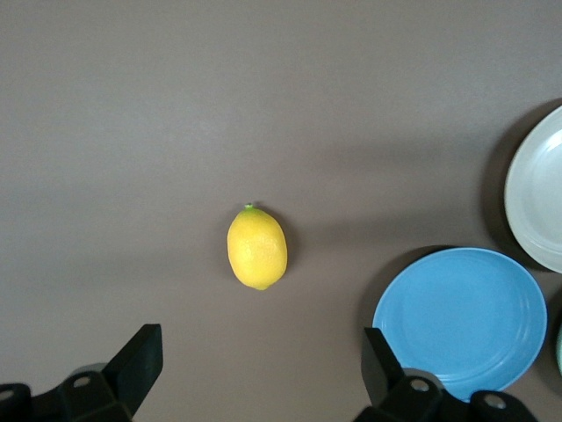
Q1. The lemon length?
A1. 8.4 cm

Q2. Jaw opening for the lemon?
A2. 6.0 cm

